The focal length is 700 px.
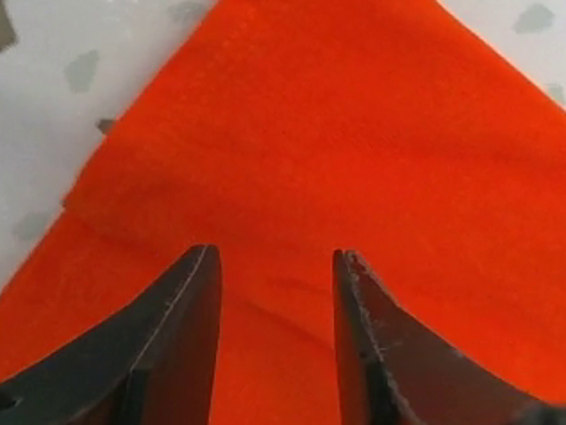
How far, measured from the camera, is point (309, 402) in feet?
0.79

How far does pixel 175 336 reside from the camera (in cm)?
9.8

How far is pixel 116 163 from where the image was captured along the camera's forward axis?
0.21 m

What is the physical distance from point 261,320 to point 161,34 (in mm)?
97

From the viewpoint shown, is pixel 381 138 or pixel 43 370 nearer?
pixel 43 370

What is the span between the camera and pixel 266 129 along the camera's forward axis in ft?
0.72

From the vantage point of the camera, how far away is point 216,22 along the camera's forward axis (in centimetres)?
21.1

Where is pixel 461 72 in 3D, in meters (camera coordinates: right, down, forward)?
(0.060, -0.047, 0.228)

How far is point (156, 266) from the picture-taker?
0.22 m

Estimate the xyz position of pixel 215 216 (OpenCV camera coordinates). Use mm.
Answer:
(-21, 1, 222)

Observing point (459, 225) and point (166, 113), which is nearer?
point (166, 113)

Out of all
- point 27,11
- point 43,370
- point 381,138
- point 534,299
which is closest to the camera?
point 43,370

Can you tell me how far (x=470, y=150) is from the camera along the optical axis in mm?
233

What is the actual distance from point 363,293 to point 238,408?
0.14 meters

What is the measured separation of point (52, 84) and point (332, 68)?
86 mm

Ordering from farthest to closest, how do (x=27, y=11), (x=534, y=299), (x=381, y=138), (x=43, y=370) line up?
1. (x=534, y=299)
2. (x=381, y=138)
3. (x=27, y=11)
4. (x=43, y=370)

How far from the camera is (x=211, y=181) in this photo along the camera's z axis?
0.719 ft

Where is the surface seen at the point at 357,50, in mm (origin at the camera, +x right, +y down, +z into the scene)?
(24, -52, 220)

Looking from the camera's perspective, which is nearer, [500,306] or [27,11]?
[27,11]

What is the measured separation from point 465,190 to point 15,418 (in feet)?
0.63

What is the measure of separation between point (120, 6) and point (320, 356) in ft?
0.43

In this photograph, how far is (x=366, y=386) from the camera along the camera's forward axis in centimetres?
8.3

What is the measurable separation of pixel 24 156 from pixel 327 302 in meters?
0.11
